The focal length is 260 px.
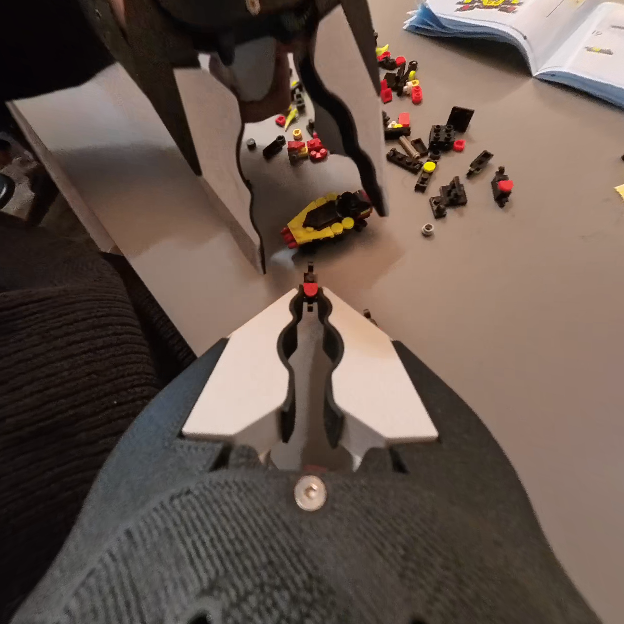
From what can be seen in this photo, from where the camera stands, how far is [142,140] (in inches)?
9.94

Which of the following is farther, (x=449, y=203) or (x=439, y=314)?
(x=449, y=203)

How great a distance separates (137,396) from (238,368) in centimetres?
9.1

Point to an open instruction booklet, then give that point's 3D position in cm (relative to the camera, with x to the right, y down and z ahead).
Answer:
[540,44], at (18.3, -21.5, 21.0)

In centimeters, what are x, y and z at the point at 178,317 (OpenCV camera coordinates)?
(-9.7, 0.4, 19.1)

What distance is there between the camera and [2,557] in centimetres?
9.4

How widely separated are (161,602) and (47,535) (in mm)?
115

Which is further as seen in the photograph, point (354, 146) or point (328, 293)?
point (354, 146)

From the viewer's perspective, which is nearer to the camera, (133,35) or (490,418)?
(133,35)

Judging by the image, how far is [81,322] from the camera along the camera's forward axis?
0.136m

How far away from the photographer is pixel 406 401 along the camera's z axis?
0.237ft

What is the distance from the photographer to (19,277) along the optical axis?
14.6 centimetres

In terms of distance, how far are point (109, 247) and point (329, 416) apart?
29.5 centimetres

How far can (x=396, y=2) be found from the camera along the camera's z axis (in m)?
0.265

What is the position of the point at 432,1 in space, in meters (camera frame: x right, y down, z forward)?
(0.111, -0.286, 0.241)

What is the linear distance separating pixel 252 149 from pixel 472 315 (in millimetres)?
222

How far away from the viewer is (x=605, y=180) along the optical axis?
0.179 metres

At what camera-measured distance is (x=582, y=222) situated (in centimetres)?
17.3
